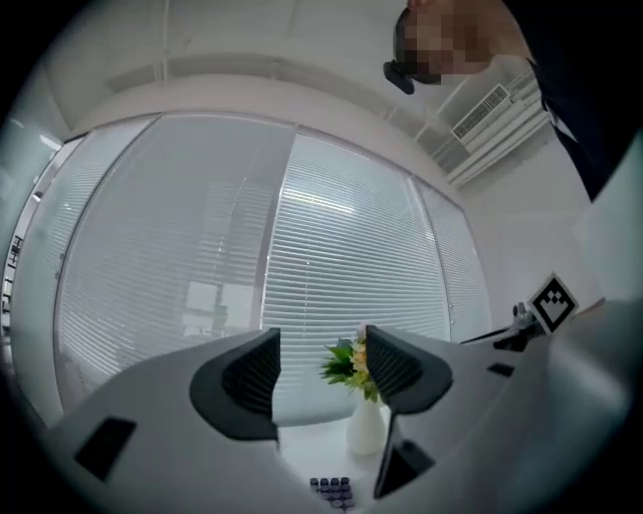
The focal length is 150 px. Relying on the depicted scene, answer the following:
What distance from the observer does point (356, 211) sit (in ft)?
2.396

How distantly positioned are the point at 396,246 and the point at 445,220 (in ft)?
2.581

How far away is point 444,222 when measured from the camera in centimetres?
104.9

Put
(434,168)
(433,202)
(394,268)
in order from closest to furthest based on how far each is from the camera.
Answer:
(394,268), (433,202), (434,168)

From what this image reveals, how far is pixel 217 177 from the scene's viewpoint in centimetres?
53.4

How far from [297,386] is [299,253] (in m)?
0.470

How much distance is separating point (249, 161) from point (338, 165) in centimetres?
48.5

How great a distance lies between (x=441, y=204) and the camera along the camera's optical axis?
1150mm

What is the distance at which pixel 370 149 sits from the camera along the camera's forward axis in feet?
3.232

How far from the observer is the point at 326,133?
0.864 m

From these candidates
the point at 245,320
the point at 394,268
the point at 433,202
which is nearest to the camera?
the point at 245,320

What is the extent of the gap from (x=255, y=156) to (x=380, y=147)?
102.1 cm

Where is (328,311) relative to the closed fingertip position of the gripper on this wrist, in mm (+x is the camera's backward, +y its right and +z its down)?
(-420, 12, 147)

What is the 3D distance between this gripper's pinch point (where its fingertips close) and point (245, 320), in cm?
43.1

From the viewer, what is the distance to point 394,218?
2.674ft

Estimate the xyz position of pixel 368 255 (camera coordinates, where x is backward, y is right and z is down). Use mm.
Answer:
(-667, 207, -5)

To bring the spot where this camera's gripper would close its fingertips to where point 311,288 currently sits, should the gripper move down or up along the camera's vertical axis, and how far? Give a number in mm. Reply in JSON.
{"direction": "down", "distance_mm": 62}

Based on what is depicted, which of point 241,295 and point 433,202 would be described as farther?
point 433,202

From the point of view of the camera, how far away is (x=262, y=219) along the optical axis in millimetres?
554

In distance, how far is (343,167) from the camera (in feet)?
2.671

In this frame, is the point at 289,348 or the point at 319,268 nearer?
the point at 289,348

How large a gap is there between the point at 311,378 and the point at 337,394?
0.121 m

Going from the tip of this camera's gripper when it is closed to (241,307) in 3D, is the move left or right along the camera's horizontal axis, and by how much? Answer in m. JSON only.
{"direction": "left", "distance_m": 0.265}

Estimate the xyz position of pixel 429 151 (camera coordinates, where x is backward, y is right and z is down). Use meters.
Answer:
(-1.648, 1.544, -1.528)

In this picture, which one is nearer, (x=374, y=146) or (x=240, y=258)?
(x=240, y=258)

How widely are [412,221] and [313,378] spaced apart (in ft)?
3.233

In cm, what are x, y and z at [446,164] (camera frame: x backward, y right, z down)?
(-164.0, 182.0, -136.2)
